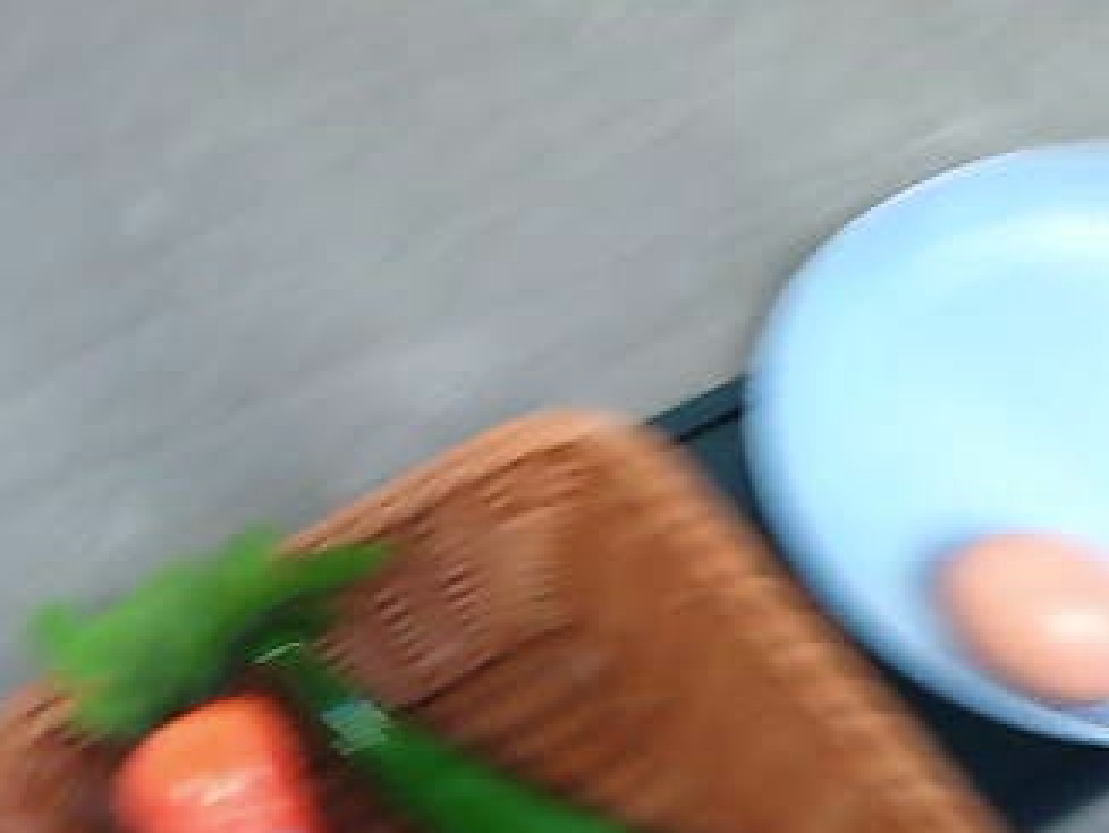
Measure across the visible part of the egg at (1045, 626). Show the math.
Actual span ~ 4.4 cm
Edge pixels: (1014, 689), (1086, 546)
Span in pixels = sqrt((1086 - 1014)**2 + (689 - 546)**2) = 160 px
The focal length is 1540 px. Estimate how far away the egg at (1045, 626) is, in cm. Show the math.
Depth = focal length * actual span / span in pixels = 1540 * 4.4 / 160 = 42.4 cm
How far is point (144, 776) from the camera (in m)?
0.362
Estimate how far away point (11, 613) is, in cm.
46.8
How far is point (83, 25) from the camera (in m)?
0.600
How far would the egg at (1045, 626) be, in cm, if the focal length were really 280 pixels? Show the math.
Depth = focal length * actual span / span in pixels = 280 * 4.4 / 160 = 7.7 cm
